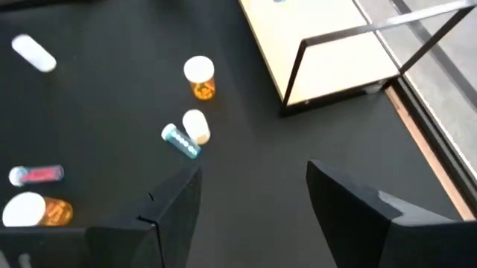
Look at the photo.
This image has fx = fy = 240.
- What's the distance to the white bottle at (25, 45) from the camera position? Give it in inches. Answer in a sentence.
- From the viewpoint of this photo, the white bottle at (25, 45) is 16.0 inches away.
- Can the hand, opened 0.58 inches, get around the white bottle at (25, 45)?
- no
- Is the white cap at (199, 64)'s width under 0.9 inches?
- no
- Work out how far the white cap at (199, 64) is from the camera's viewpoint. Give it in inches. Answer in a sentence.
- The depth of the white cap at (199, 64) is 14.7 inches.
